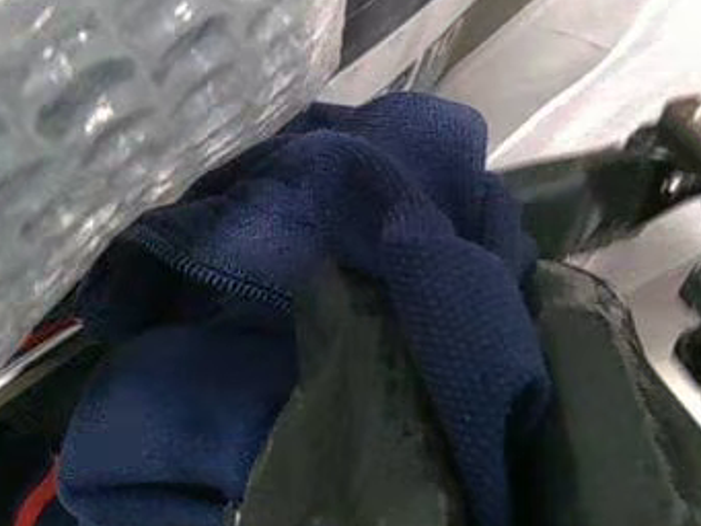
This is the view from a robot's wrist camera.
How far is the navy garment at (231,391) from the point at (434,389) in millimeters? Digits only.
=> 47
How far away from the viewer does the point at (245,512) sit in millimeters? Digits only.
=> 66
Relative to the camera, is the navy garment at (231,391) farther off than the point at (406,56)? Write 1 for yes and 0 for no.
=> 0
